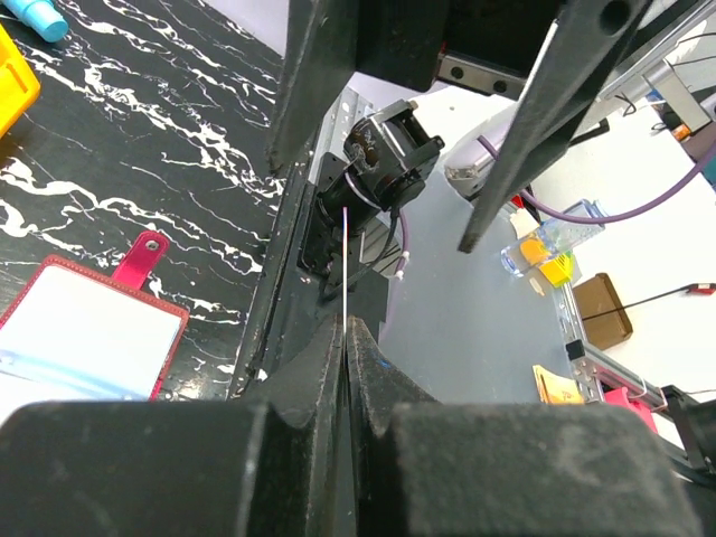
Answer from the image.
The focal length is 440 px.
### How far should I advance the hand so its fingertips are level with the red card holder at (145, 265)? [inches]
6 in

